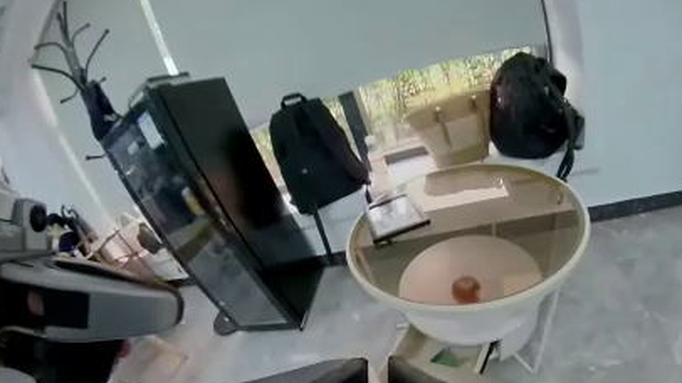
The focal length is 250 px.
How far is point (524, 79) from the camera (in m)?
0.74
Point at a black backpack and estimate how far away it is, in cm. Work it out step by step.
Position in the image: (320, 163)
Endpoints: (280, 163), (343, 132)
Apparent size = sqrt((343 - 280)^2 + (163 - 132)^2) = 70 px
True size ≈ 32.7 cm
Depth = focal length * true size / apparent size = 250 * 32.7 / 70 = 116.8 cm
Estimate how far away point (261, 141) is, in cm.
129.5
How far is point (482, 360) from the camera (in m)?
0.64
